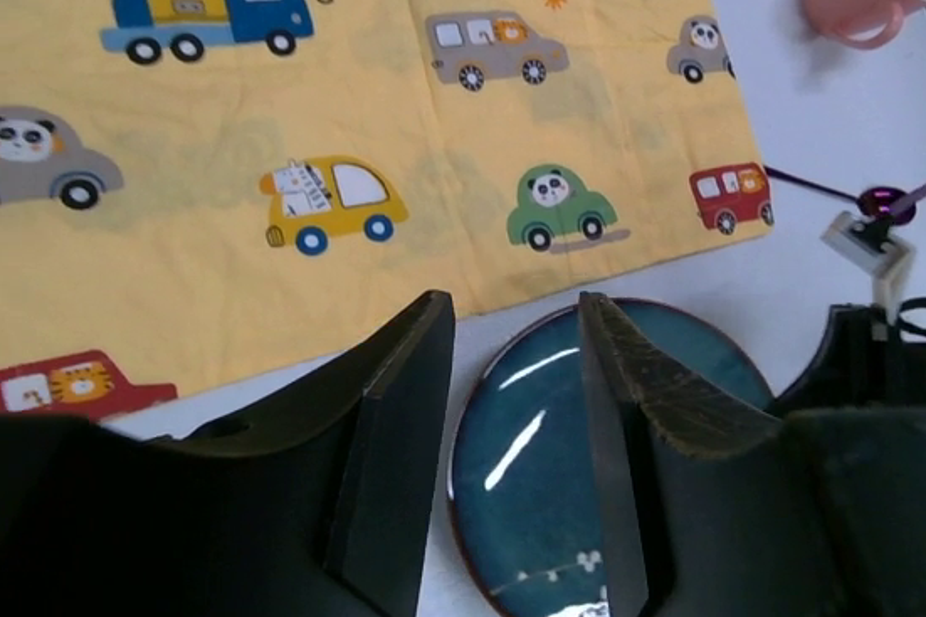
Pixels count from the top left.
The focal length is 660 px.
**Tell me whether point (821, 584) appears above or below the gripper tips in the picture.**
below

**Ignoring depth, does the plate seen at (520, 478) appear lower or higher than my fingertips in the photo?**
lower

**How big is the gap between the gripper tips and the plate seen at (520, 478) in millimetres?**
296 millimeters

